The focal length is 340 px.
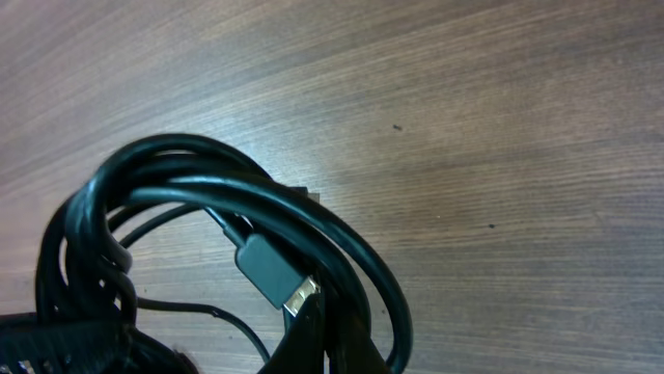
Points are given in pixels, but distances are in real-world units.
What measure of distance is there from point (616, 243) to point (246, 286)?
0.259 m

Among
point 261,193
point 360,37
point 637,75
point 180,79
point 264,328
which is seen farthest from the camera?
point 180,79

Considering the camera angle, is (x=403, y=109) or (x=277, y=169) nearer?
(x=403, y=109)

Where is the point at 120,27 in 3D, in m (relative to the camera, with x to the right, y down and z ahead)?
(-0.229, -0.175, 0.367)

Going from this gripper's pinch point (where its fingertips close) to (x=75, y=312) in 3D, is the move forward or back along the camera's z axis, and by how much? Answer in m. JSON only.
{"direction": "forward", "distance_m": 0.026}

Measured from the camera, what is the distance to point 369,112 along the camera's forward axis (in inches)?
9.80

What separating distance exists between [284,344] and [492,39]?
228 mm

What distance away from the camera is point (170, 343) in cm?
32.2

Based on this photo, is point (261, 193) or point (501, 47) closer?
point (261, 193)

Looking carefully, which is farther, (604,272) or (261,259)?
(604,272)

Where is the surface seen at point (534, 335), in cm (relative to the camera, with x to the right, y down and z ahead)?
(12.5, 9.0, 20.2)

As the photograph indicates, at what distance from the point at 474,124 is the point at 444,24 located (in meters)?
0.073

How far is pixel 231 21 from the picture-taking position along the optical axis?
11.98 inches

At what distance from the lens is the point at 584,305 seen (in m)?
0.193

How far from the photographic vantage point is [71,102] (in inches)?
15.76

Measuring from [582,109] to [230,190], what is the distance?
0.210 meters

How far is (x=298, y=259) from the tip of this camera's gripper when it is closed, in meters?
0.018

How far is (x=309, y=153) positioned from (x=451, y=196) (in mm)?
112

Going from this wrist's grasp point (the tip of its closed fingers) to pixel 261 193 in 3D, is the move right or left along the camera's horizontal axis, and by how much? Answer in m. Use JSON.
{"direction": "left", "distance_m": 0.018}

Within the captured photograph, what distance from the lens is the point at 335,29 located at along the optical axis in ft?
0.861

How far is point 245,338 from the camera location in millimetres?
287

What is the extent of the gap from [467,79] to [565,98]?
0.058 metres

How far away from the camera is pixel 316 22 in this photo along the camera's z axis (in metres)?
0.269

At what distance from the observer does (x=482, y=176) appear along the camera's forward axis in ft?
0.712

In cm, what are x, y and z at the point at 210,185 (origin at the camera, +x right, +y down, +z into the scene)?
(-3.2, 0.0, 9.1)

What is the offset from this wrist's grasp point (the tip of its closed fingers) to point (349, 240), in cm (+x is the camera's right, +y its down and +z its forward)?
(0.6, -2.0, -0.4)

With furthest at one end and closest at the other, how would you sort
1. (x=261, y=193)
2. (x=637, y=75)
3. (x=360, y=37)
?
(x=360, y=37)
(x=637, y=75)
(x=261, y=193)
